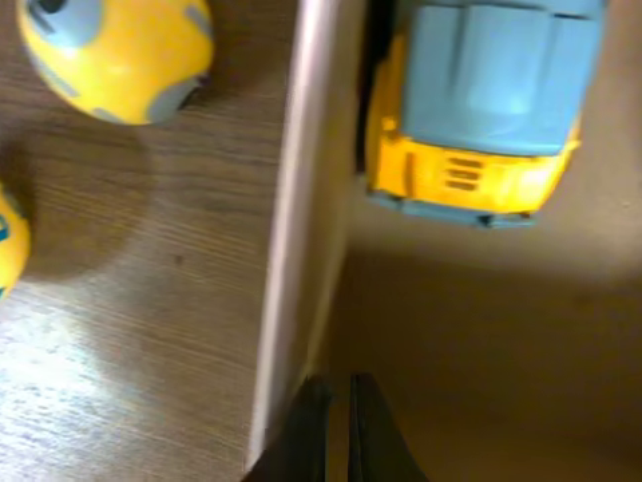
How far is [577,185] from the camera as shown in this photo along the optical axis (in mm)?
156

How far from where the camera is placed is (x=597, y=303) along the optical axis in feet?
0.528

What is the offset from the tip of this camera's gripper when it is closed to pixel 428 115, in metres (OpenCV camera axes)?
(0.026, -0.065, 0.012)

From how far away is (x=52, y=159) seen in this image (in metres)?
0.193

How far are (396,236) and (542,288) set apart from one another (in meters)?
0.059

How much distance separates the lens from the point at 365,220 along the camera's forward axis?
0.173m

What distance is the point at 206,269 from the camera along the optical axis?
7.34 inches

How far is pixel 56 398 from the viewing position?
20.8cm

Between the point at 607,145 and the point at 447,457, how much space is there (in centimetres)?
13.6

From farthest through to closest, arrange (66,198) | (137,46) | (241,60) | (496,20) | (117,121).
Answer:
(66,198) > (241,60) > (117,121) > (137,46) > (496,20)

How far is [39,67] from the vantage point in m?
0.136

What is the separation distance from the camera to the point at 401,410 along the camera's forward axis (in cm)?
18.3

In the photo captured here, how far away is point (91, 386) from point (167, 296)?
0.200 ft

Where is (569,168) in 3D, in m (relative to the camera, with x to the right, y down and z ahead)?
(0.090, -0.026, 0.156)

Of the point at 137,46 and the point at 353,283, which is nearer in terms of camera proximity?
the point at 137,46

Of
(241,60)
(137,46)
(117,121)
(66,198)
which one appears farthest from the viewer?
(66,198)

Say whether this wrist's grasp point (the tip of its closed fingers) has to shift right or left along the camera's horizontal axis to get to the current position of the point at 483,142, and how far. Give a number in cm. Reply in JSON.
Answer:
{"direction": "right", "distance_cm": 4.0}

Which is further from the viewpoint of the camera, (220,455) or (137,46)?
(220,455)

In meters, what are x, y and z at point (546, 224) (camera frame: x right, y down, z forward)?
(0.084, -0.006, 0.160)

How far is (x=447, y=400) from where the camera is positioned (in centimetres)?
17.9

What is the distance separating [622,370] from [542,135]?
0.366 feet

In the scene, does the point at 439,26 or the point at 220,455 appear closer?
the point at 439,26

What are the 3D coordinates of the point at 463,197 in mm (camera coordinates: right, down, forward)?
(42, -13, 128)

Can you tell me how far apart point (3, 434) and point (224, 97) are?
0.199 metres

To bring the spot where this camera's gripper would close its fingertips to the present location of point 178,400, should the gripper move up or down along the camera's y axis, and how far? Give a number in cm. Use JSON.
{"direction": "down", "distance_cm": 3.8}

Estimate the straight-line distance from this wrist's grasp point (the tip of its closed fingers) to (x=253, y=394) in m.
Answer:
0.105

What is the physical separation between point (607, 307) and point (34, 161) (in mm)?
246
